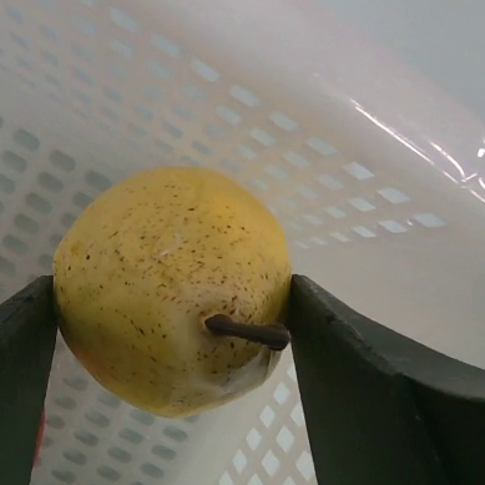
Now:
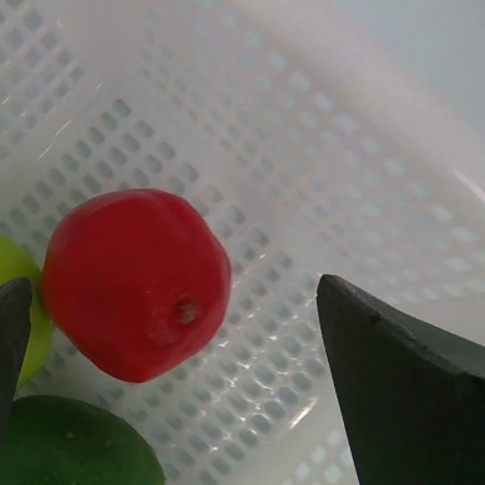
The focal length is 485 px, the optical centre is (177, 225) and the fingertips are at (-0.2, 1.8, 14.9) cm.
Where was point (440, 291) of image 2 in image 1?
[350, 233]
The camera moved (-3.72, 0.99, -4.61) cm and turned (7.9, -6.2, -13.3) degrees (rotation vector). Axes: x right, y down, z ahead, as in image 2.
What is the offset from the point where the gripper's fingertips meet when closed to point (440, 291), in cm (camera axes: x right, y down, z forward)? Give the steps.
Match in image 1: (350, 233)
Lens distortion: small
Without the rotation = (350, 233) rotated by (-7.9, 6.2, 13.3) degrees = (400, 351)
Parallax in y = 351 - 291 = 60 px
Pixels from centre = 351 - 225 = 126 px
Depth = (focal length * move down - pixels from centre * move ahead) / parallax = (485 * 0.99 - 126 * (-4.61)) / 60 = (480.15 - (-580.86)) / 60 = 1061.01 / 60 = 17.7 cm
Right of the camera = (x - centre x) * depth / focal length = (440 - 177) * 17.7 / 485 = 9.6 cm
Down from the camera = (y - centre y) * depth / focal length = (291 - 225) * 17.7 / 485 = 2.4 cm
From the fingertips = (right, down, depth) - fingertips = (9.6, 2.4, 17.7) - (-0.2, 1.8, 14.9) = (9.8, 0.6, 2.8) cm
Would closing now pinch that exact spot? no
